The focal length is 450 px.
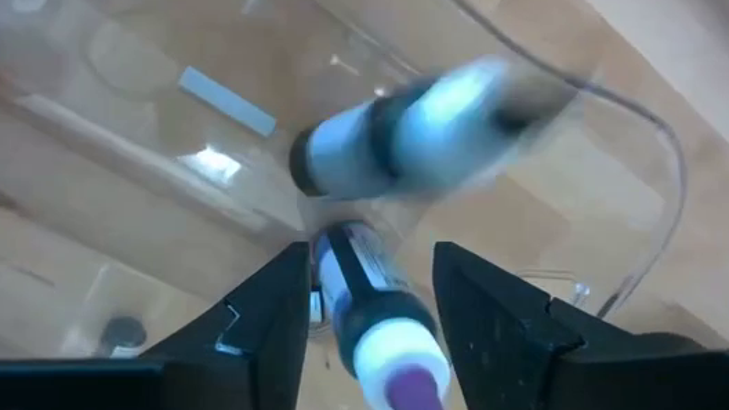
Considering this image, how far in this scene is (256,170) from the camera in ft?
0.67

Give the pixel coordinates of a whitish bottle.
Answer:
[431, 130]

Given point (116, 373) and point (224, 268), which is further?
point (224, 268)

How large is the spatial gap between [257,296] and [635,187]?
0.810 feet

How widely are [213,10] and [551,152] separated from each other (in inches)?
6.94

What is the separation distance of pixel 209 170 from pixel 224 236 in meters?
0.03

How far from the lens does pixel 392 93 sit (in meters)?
0.21

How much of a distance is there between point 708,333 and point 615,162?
15.3 cm

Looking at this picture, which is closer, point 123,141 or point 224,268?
point 123,141

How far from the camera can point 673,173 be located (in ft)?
0.85

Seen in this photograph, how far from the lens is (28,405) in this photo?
0.03 meters

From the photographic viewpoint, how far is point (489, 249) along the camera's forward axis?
0.812ft

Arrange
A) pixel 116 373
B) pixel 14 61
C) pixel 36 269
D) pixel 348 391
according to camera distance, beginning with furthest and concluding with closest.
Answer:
pixel 348 391, pixel 36 269, pixel 14 61, pixel 116 373

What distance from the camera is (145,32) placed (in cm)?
17.6

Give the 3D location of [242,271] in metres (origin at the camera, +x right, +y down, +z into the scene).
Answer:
(-0.060, 0.032, 0.219)

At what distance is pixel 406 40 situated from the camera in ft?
0.66

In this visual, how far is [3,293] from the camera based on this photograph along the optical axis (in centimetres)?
19.6

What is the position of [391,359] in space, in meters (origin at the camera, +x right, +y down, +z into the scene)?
(0.007, 0.044, 0.130)

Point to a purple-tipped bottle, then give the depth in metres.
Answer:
(374, 344), 0.135 metres
